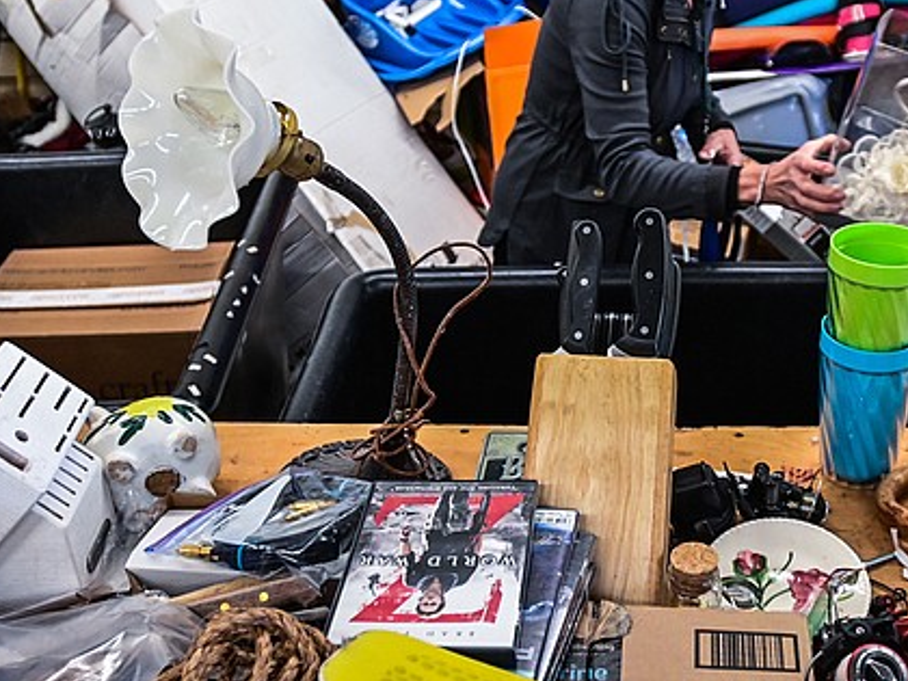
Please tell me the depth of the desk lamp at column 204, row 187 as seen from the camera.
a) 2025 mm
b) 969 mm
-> b
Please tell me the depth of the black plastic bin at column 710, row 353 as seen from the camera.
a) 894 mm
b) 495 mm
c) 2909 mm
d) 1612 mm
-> d
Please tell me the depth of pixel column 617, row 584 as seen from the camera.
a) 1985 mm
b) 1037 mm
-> b
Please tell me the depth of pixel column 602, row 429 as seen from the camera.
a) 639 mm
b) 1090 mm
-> b
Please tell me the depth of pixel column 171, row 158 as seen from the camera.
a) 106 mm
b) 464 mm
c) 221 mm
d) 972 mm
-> d
